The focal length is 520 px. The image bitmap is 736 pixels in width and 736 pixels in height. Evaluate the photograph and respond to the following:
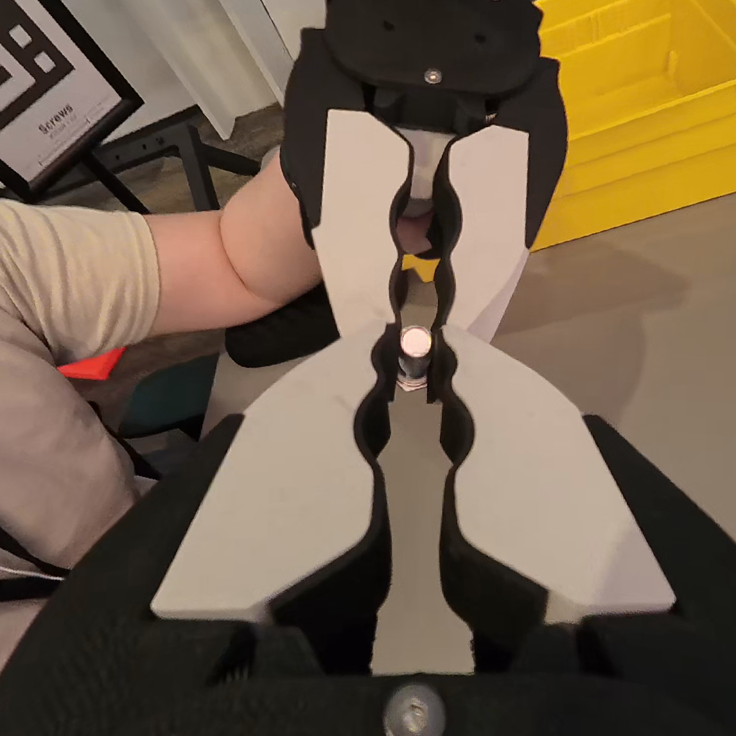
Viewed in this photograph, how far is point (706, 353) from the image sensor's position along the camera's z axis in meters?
0.31

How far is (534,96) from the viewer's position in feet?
0.55

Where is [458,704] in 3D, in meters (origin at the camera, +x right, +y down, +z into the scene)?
(0.010, 0.033, 0.051)

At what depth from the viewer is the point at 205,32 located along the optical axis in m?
2.40

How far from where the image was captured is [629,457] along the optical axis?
8.3cm

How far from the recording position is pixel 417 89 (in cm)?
16.4

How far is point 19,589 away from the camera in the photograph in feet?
1.23

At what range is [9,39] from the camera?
0.77 meters

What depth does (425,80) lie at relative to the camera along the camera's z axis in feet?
0.54

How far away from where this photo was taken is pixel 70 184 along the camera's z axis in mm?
1680
